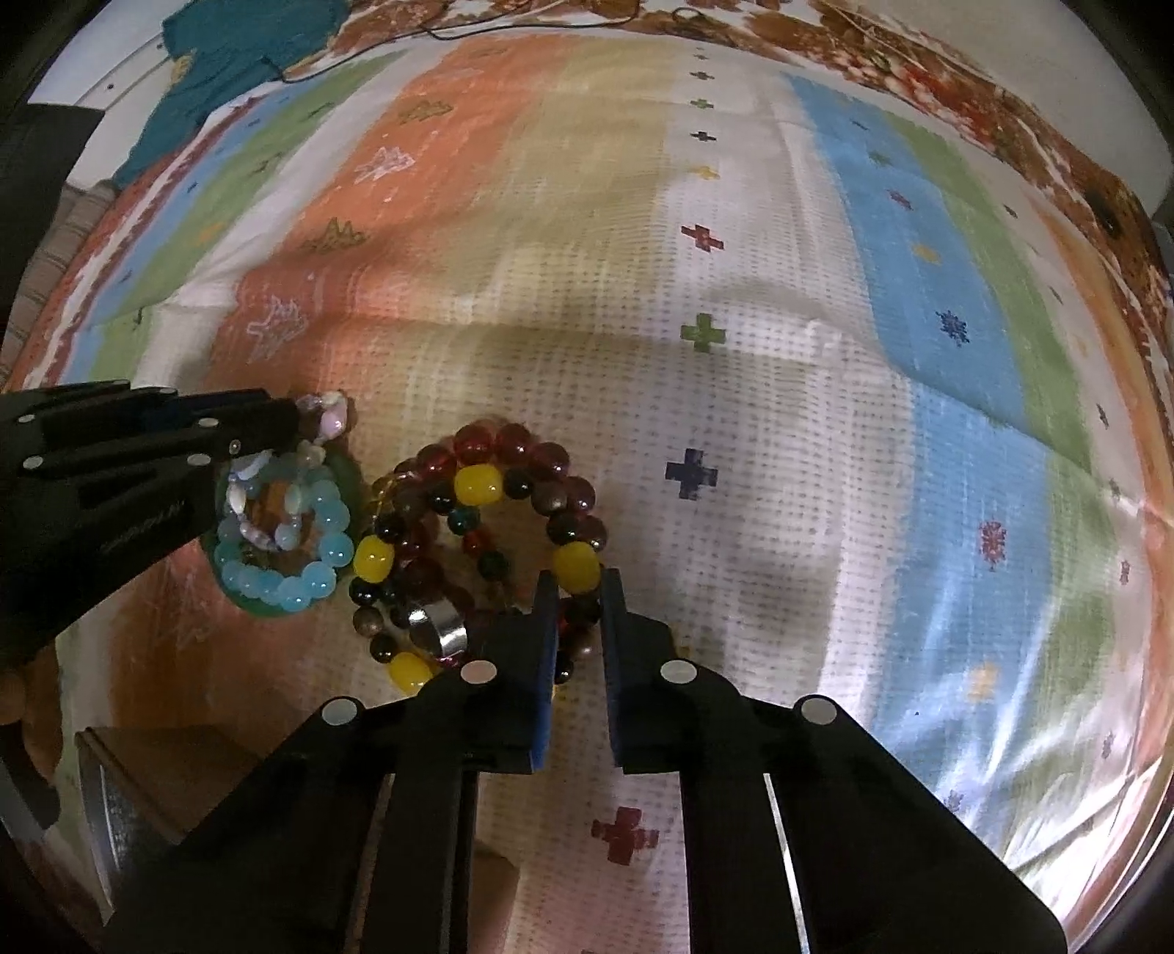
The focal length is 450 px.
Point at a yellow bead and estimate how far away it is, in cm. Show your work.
Position in the image: (577, 566)
Opposite edges: (569, 543), (584, 594)
Apparent size = √((584 − 569)² + (594 − 543)²) = 53 px
True size ≈ 1.4 cm
Depth = focal length × true size ÷ apparent size = 450 × 1.4 ÷ 53 = 11.9 cm
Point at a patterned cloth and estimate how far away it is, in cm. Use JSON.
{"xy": [769, 367], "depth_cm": 15.1}
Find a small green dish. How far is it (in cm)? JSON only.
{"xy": [345, 468], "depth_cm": 14.8}
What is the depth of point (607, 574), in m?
0.115
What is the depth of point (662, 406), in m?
0.148
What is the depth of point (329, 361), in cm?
16.1
